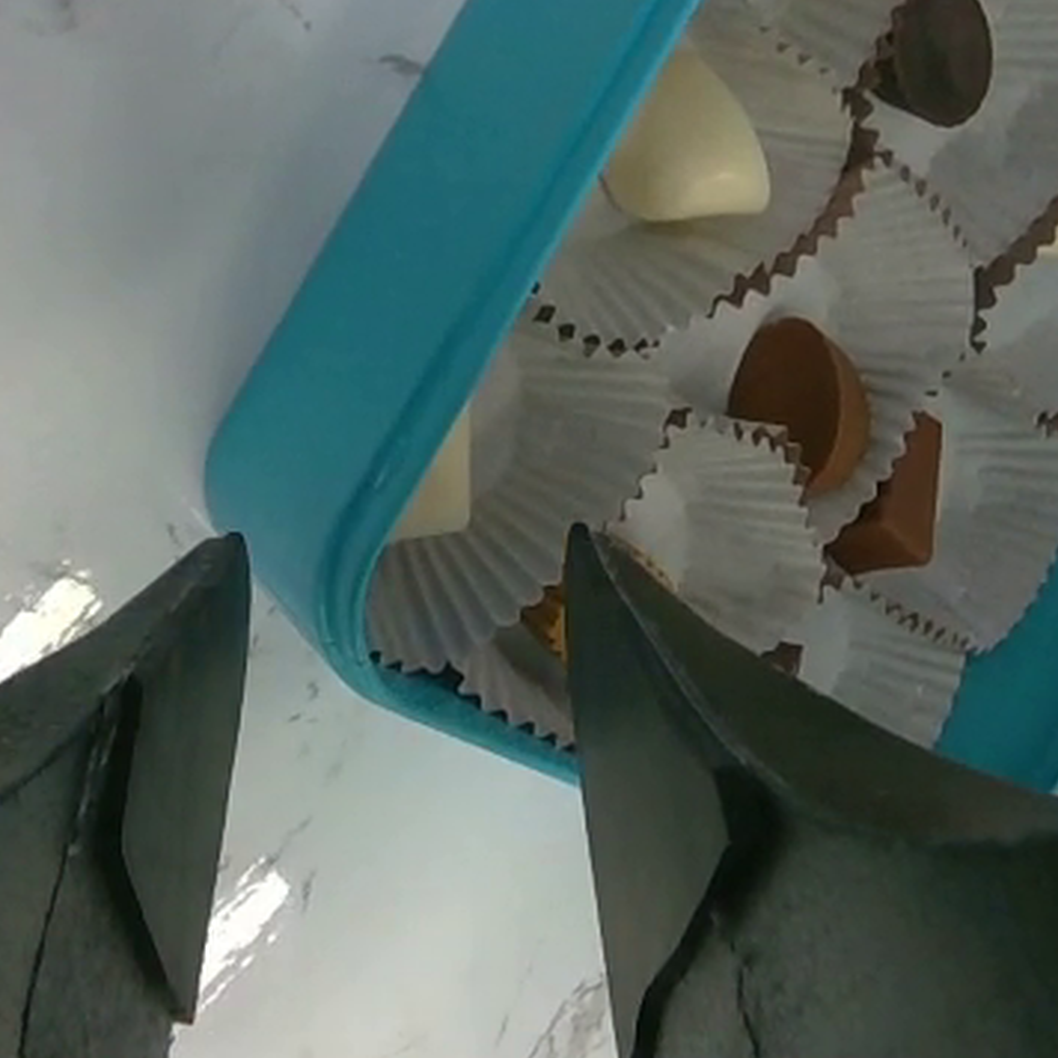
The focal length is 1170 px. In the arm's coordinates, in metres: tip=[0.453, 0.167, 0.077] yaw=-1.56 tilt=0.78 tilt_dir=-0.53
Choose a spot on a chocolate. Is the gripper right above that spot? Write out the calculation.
Chocolate: pixel (794, 381)
Going straight down, the gripper lands at: (366, 540)
Offset right in the picture ≈ 0.108 m
Offset up in the picture ≈ 0.006 m
Picture right, in the arm's axes = (cos(yaw), sin(yaw)) = (cos(-1.56), sin(-1.56)) = (0.011, -1.000)
Picture up, in the arm's axes = (-sin(yaw), cos(yaw)) = (1.000, 0.011)
Move = offset right * picture right + offset up * picture up = 0.108 * (0.011, -1.000) + 0.006 * (1.000, 0.011) = (0.007, -0.108) m
New position = tip + move = (0.453, 0.167) + (0.007, -0.108) = (0.460, 0.059) m
Length of the move = sqrt(0.007^2 + (-0.108)^2) = 0.108 m
Lined up (within 0.02 m)? 0.108 >= 0.02, so no
